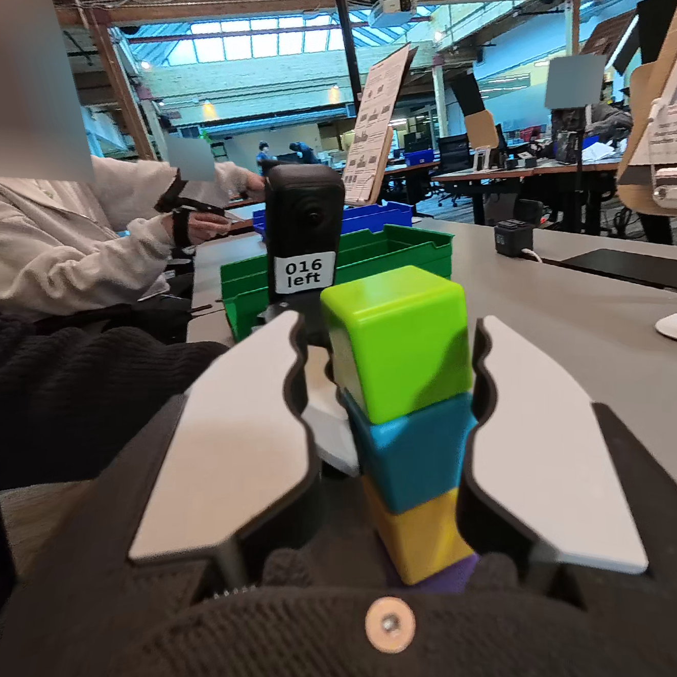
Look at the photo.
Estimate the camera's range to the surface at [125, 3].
around 5239 millimeters

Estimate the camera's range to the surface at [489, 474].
around 71 millimeters

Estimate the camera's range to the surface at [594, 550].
around 58 millimeters

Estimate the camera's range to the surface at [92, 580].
around 63 millimeters

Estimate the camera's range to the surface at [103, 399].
around 346 millimeters

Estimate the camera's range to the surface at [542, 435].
around 78 millimeters

